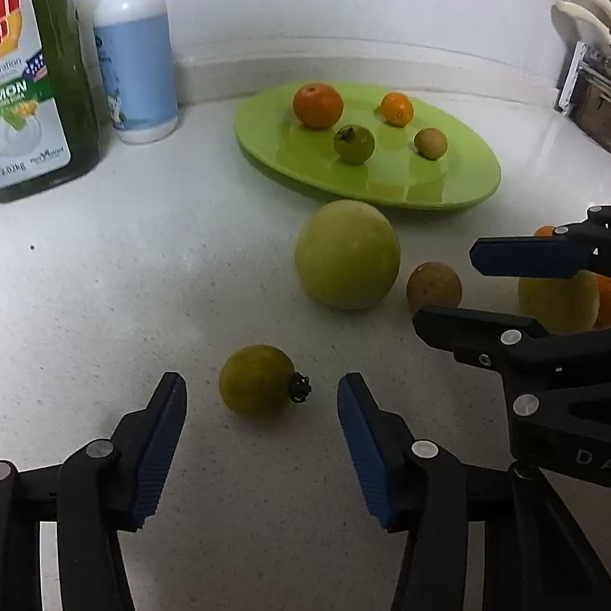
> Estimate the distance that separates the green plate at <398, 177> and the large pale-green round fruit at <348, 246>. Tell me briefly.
About 5.1 inches, straight-line.
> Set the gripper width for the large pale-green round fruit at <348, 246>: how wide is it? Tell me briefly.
Something like 1.8 inches.
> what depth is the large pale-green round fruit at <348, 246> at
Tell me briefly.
It's about 5.6 inches away.
